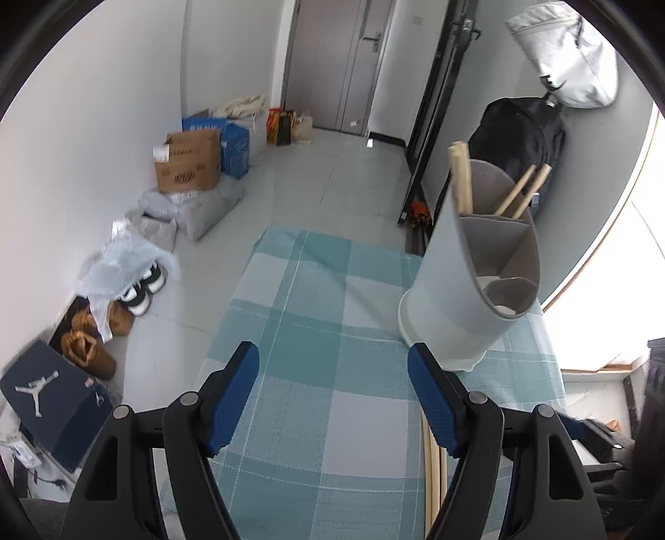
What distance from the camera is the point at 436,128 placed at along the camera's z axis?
78.1 cm

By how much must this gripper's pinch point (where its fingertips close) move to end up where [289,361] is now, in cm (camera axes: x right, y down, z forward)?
(-3.7, 3.5, 8.9)

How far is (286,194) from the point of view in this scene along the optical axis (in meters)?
1.20

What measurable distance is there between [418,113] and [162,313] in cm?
220.4

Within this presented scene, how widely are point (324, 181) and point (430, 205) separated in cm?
58.8

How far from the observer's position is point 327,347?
23.6 cm

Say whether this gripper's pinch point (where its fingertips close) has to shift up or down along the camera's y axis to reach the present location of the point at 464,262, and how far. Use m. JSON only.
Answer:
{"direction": "up", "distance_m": 0.049}

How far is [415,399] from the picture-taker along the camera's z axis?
21.2 centimetres

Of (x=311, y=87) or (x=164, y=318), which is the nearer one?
(x=164, y=318)

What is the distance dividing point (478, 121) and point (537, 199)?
1.907 feet

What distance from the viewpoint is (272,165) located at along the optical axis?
139.3 cm

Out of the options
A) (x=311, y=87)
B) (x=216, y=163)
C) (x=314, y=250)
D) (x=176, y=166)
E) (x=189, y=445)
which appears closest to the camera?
(x=189, y=445)

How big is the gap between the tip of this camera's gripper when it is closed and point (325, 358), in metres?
0.10

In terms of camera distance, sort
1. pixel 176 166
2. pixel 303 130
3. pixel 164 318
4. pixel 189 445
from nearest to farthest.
pixel 189 445 → pixel 164 318 → pixel 176 166 → pixel 303 130

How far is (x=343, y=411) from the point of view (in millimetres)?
197

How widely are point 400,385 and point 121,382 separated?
719mm

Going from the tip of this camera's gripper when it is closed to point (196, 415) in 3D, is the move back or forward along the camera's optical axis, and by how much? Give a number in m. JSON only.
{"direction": "back", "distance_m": 0.065}

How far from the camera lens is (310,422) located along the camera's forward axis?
0.18m

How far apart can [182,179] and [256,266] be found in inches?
33.58

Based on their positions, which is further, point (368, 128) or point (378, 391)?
point (368, 128)

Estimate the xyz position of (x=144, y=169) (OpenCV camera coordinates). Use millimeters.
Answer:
(-765, -468, 762)

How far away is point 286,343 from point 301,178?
1.28m

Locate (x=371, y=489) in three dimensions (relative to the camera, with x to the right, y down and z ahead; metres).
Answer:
(0.031, 0.161, 0.151)

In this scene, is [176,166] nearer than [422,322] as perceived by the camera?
No

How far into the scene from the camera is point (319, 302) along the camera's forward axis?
0.27 m

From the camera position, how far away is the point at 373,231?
1.09m

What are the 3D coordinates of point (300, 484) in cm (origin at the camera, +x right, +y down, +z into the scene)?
(-2.4, 15.0, 14.8)
